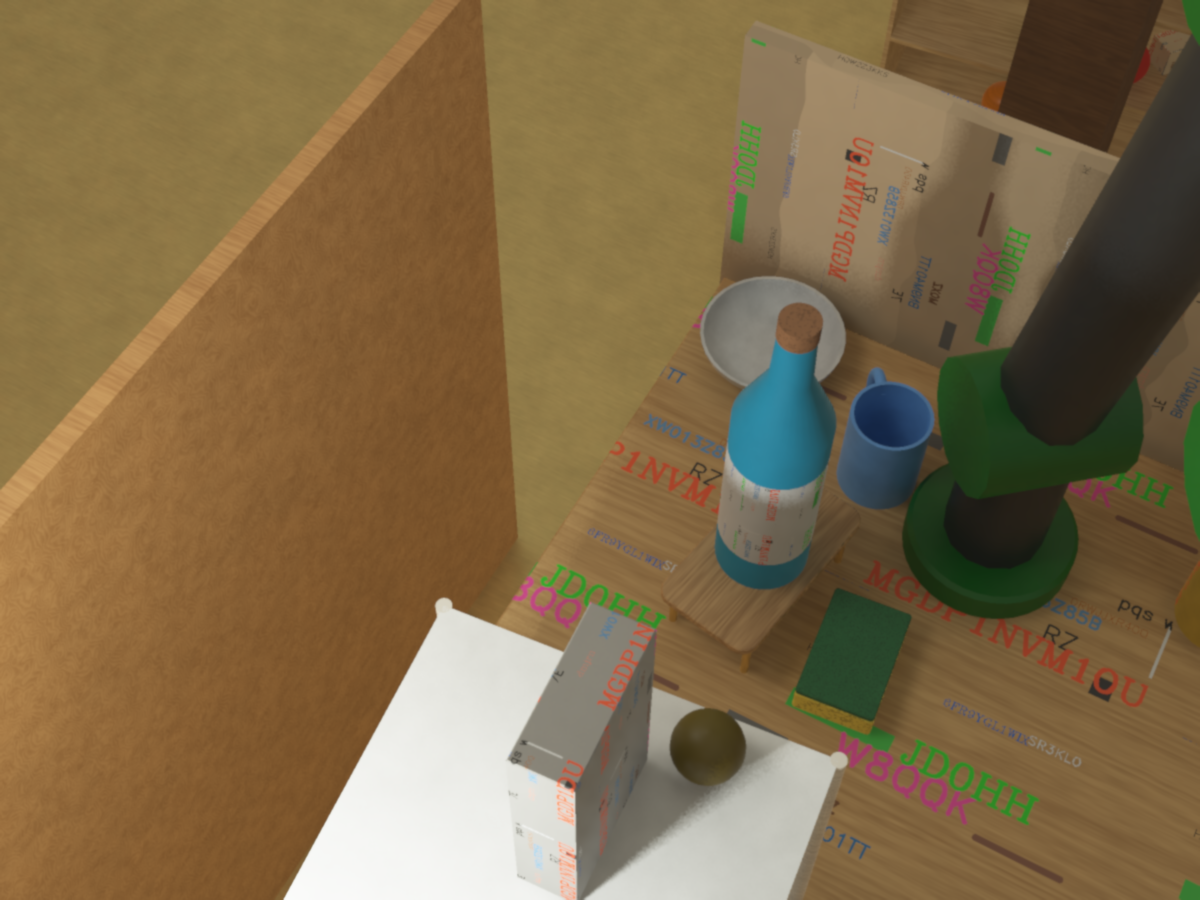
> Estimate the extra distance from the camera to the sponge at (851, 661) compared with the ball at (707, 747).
around 0.37 m
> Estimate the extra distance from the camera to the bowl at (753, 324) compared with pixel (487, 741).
around 0.54 m
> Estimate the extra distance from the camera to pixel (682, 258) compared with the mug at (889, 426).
around 1.08 m
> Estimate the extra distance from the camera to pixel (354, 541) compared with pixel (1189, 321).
around 0.40 m
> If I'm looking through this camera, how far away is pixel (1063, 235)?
around 1.36 m
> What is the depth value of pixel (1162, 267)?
around 0.99 m
